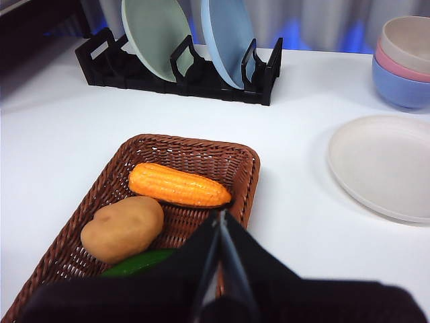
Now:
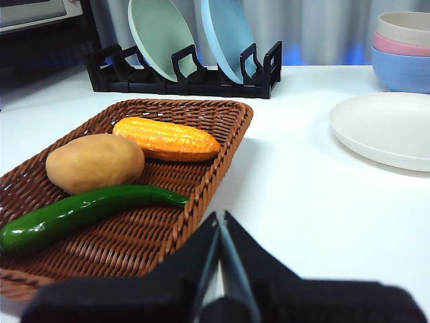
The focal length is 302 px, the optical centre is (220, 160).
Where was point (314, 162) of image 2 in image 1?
[313, 201]
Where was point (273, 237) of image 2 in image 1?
hidden
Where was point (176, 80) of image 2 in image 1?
[175, 80]
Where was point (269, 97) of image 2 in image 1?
[269, 104]
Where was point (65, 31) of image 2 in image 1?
[47, 10]
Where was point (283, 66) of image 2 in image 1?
[282, 51]
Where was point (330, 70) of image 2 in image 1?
[329, 60]
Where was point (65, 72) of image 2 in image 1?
[50, 49]
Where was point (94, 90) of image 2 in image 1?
[89, 83]
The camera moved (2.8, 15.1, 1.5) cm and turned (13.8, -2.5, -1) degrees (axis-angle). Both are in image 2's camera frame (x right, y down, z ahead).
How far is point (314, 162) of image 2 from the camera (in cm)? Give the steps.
In image 1: (313, 201)
Lens distortion: small
Corrected for the turn = (313, 201) rotated by (-13.8, 2.5, 1) degrees = (333, 282)
Shift in y = 282 − 162 = 120 px
Pixels from centre = 282 − 160 = 122 px
Depth = (focal length × move down − pixels from centre × move ahead) / shift = (302 × 15.1 − 122 × 1.5) / 120 = (4560.2 − 183) / 120 = 4377.2 / 120 = 36.5 cm
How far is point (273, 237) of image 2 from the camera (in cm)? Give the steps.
In image 1: hidden, so can't triangulate
Estimated depth ≈ 26.8 cm
